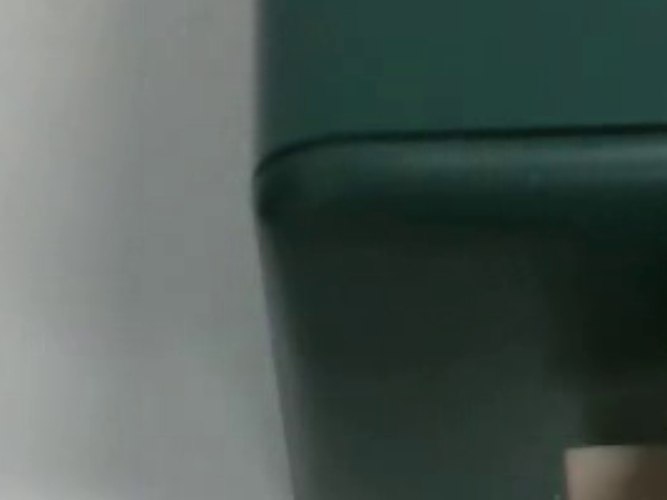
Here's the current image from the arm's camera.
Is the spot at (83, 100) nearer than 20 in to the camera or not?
yes
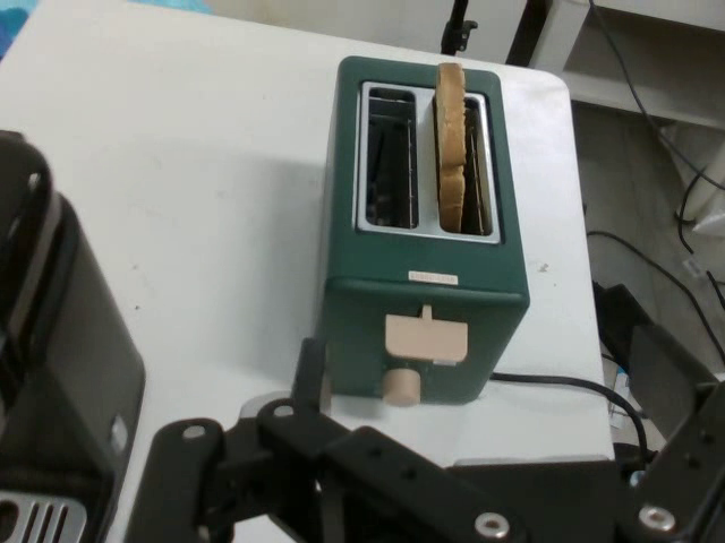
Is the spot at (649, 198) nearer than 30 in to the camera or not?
no
